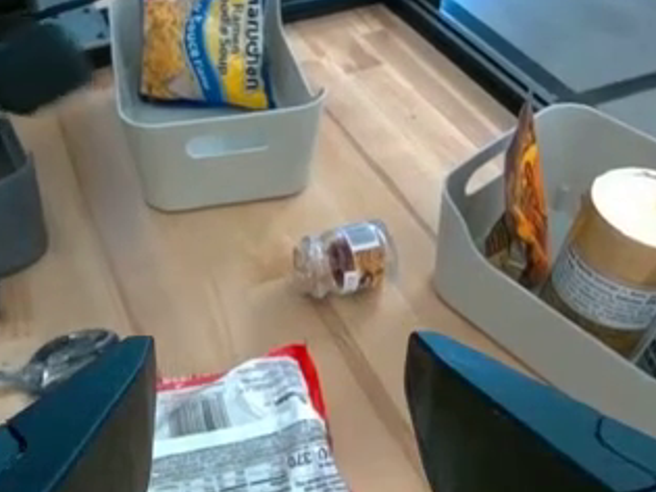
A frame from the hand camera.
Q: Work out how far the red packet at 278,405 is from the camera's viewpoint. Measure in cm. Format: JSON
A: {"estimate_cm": 33.9}
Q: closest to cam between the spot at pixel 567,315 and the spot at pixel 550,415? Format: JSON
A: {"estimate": "spot at pixel 550,415"}
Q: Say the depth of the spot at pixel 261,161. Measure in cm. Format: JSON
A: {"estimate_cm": 46.9}
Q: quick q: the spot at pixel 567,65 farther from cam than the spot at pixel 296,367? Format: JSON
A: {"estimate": true}
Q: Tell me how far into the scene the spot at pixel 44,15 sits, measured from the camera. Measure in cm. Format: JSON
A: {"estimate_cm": 56.2}
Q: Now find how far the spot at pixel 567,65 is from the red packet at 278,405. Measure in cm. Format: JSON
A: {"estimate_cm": 215.1}
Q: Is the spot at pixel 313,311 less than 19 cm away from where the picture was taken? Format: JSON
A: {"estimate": false}
